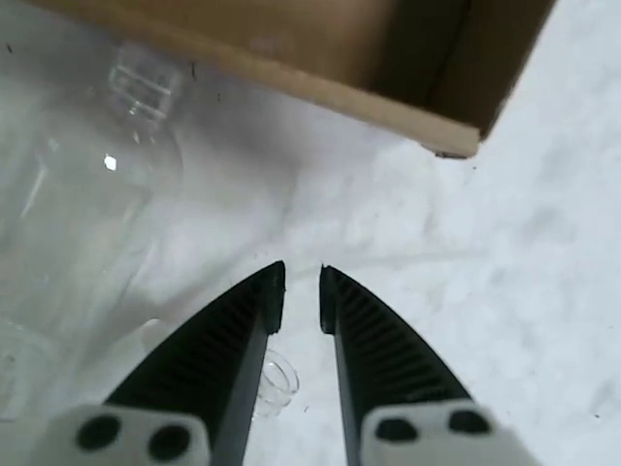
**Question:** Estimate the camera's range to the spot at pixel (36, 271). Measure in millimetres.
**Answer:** The spot at pixel (36, 271) sits about 155 mm away.

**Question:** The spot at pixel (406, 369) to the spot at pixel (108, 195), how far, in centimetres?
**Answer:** Around 11.2 cm.

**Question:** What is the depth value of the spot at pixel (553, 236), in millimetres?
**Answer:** Depth: 151 mm.

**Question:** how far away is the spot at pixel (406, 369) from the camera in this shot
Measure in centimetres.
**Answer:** I'd estimate 9.5 cm.

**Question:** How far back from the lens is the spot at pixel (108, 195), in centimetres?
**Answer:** Maybe 14.7 cm.

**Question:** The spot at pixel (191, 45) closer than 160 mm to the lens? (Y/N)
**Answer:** Y

